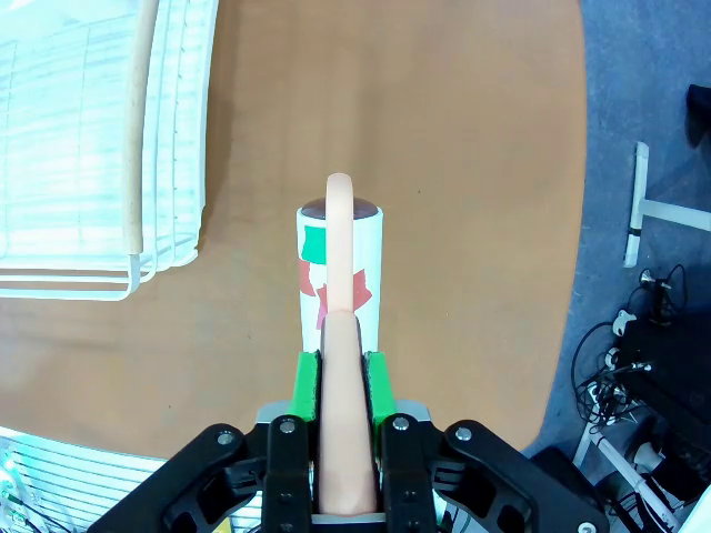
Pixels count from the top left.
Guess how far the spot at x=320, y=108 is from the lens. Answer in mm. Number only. 343
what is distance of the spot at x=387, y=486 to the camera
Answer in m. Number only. 0.092
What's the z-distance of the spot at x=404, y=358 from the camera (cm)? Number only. 41.3
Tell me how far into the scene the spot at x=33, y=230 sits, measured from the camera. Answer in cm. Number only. 34.4
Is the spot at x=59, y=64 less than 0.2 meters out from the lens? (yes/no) no
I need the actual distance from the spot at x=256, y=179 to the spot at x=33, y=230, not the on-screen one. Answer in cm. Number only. 27.2
